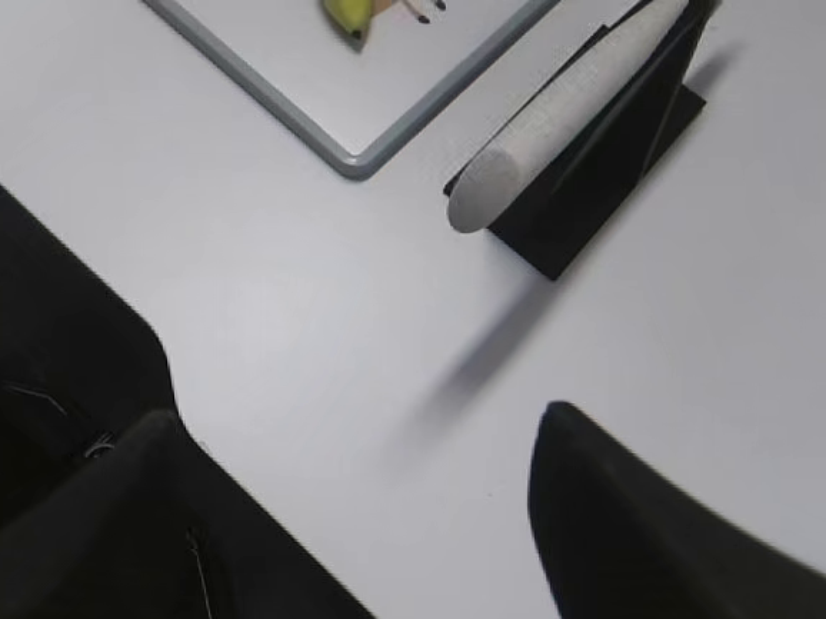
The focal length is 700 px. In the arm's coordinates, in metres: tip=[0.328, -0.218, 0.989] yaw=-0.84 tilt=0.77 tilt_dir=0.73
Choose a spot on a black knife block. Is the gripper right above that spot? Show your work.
Black knife block: pixel (570, 200)
Spot straight below the gripper: (354, 525)
Gap right in the image ≈ 0.119 m
Gap up in the image ≈ 0.169 m
Image right, in the arm's axes = (cos(yaw), sin(yaw)) = (cos(-0.84), sin(-0.84)) = (0.667, -0.745)
Image up, in the arm's axes = (-sin(yaw), cos(yaw)) = (0.745, 0.667)
Move = gap right × image right + gap up × image up = 0.119 × (0.667, -0.745) + 0.169 × (0.745, 0.667) = (0.205, 0.024) m
Goal = tip + move = (0.328, -0.218) + (0.205, 0.024) = (0.533, -0.194) m
Distance to move = √(0.205² + 0.024²) = 0.206 m
Lined up (within 0.02 m)? 0.206 ≥ 0.02, so no
